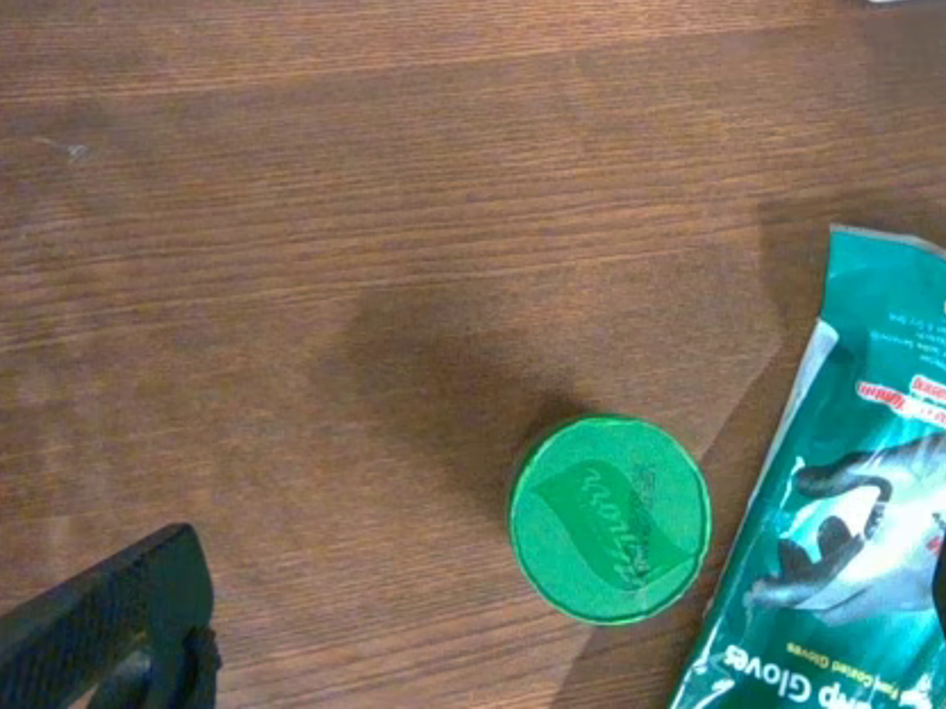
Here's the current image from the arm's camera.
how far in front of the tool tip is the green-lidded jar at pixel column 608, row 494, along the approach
120 millimeters ahead.

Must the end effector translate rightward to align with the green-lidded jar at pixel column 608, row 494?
Yes

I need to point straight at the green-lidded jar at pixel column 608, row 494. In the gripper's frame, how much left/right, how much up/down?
The gripper should go 11 millimeters to the right and 92 millimeters down.

